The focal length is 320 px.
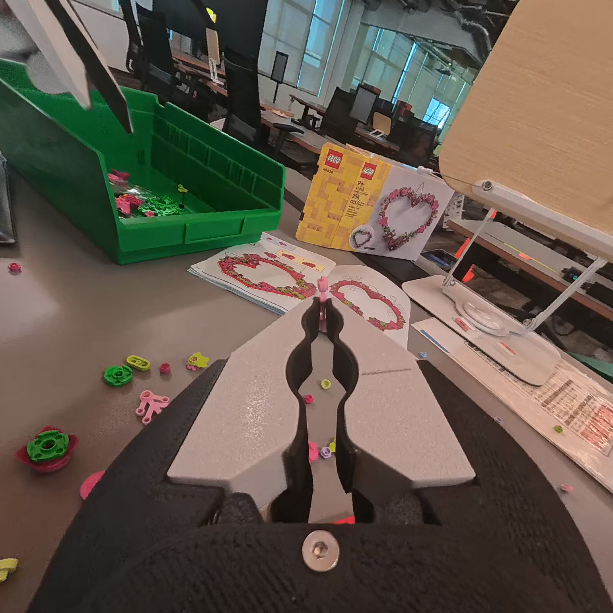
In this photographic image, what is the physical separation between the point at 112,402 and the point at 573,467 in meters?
0.389

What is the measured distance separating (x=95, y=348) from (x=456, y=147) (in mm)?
447

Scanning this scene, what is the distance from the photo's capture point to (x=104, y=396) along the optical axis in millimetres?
207

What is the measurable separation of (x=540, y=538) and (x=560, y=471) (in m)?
0.308

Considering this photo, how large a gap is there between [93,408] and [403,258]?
51.8cm

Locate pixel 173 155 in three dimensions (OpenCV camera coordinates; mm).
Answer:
(-202, -229, 526)

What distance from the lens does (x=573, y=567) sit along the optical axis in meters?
0.046

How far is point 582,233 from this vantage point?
34.8cm

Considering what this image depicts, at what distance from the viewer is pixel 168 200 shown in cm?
45.9

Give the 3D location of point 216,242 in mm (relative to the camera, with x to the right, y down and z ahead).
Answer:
(-104, -72, 393)

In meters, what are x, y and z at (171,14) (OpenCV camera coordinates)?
(-1.853, -4.048, 4.927)

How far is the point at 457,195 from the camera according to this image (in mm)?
4016

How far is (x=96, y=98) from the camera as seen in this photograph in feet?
1.559

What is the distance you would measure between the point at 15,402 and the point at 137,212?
28.7 cm

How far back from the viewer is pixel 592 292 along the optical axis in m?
1.275

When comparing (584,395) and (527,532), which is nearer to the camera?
(527,532)

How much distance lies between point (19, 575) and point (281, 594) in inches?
6.32

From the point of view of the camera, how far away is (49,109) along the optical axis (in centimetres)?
44.2

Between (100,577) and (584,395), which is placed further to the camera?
(584,395)

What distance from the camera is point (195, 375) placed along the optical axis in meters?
0.241
